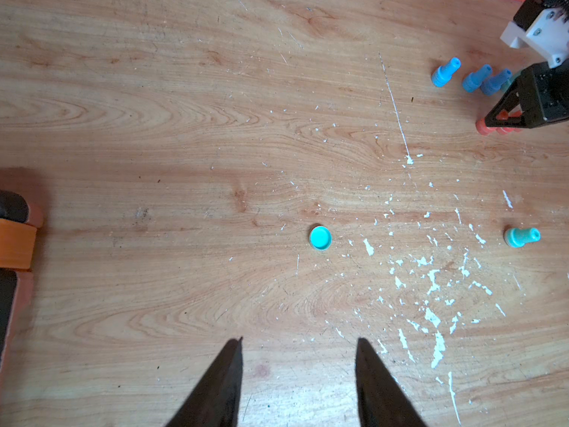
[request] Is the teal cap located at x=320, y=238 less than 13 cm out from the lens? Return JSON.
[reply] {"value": false}
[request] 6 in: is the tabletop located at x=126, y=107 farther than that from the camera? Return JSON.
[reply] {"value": true}
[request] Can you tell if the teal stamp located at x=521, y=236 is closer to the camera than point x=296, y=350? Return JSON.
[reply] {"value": false}
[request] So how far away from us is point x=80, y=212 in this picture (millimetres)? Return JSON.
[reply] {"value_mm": 260}
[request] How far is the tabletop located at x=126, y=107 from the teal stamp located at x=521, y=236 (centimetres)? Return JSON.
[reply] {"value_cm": 52.9}
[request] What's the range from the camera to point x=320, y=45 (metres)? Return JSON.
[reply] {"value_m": 0.369}
